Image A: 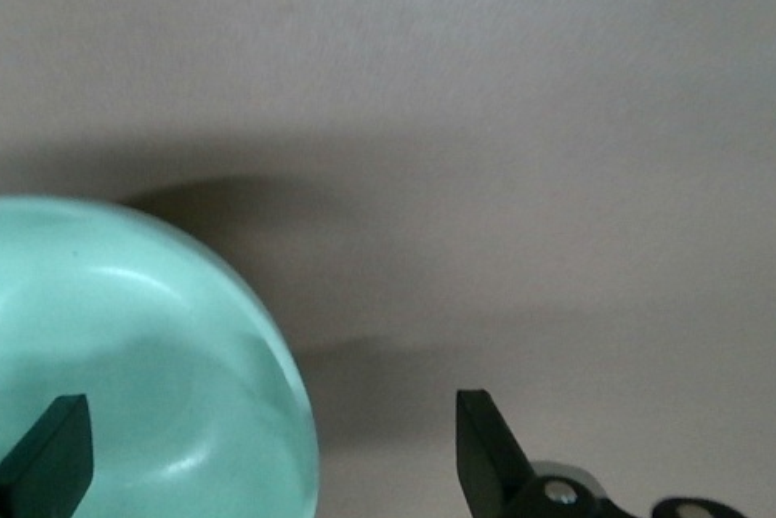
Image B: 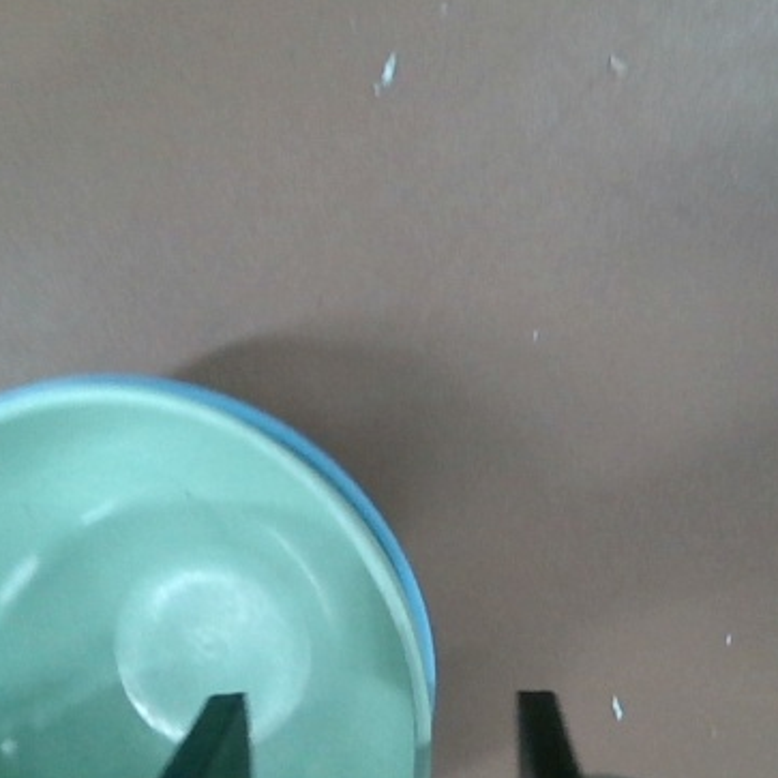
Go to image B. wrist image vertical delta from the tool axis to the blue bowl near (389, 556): up: 0.032 metres
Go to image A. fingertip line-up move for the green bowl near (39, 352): left: 0.073 metres, up: 0.004 metres
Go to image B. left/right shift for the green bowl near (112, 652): left: 0.074 metres
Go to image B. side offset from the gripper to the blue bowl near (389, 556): right: 0.001 metres
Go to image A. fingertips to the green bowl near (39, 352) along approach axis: 0.025 metres
